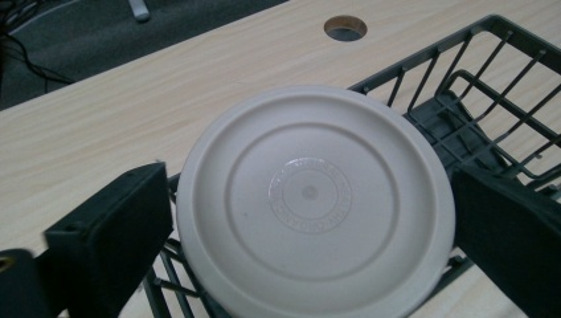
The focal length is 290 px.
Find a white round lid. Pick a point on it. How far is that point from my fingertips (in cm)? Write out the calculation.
Where the fingertips would meet: pixel (305, 178), depth ~ 11.4 cm
White round lid: pixel (316, 202), depth ~ 8.5 cm
Forward = object depth - fingertip depth = 8.5 - 11.4 = -2.9 cm
Right of the fingertips ~ 0.1 cm
Down from the fingertips ~ 0.5 cm
Straight-line distance = sqrt(forward**2 + right**2 + down**2) = sqrt((-2.9)**2 + 0.1**2 + 0.5**2) = 2.9 cm
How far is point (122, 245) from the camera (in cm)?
6.4
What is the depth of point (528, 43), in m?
0.159
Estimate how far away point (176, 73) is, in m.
0.306
